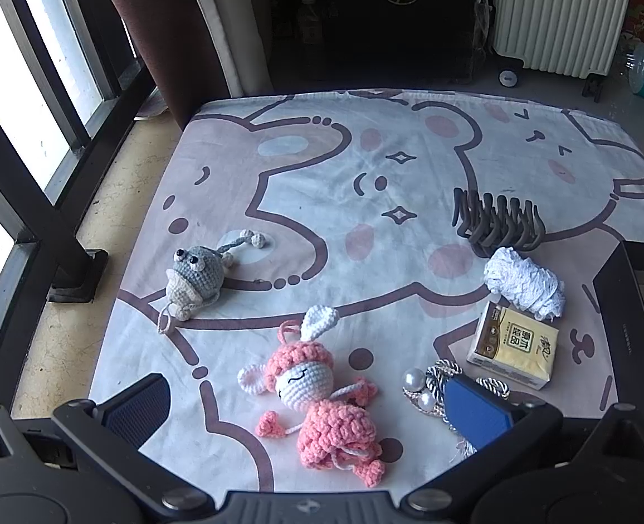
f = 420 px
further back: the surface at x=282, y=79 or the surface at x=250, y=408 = The surface at x=282, y=79.
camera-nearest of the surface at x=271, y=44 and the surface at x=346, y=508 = The surface at x=346, y=508.
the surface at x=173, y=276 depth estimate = 371 millimetres.
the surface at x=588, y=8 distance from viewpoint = 712 millimetres.
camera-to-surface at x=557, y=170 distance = 484 millimetres.
